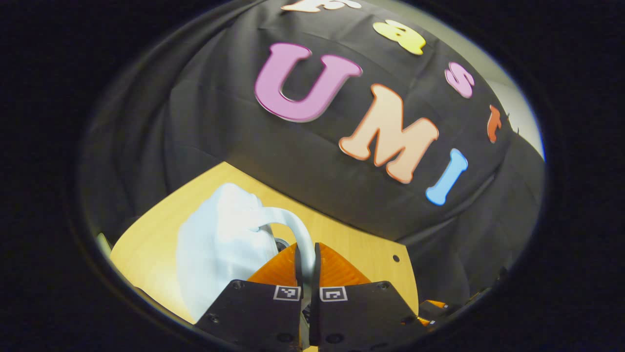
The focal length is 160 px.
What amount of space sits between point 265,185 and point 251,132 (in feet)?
0.87

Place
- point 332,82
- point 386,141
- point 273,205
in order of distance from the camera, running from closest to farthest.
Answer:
point 332,82 → point 386,141 → point 273,205

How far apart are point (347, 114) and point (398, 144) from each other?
0.679ft

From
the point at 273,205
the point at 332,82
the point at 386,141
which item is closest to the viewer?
the point at 332,82

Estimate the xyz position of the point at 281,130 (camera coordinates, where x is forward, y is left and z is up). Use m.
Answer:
(0.494, 0.103, 0.187)

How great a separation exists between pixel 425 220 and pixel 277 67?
0.98m

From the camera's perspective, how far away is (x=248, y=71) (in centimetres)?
38.5

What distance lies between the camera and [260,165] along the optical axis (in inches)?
23.24

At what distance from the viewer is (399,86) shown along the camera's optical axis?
1.189 ft

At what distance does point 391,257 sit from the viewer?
1.957 feet

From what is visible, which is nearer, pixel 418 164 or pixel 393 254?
pixel 418 164

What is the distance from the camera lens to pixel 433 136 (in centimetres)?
42.8

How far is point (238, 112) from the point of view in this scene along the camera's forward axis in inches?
18.79

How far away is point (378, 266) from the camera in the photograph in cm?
51.5

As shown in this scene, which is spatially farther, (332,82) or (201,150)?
(201,150)

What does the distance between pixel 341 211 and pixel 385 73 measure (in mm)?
623

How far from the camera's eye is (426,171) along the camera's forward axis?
499 mm

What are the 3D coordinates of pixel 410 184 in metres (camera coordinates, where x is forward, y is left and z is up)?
(0.532, -0.386, -0.019)

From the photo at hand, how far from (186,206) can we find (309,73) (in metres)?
0.61

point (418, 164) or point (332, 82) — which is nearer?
point (332, 82)

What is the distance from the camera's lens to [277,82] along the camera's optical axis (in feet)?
1.32

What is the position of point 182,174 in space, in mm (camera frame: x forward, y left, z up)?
(643, 722, 32)

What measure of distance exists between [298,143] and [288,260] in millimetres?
460
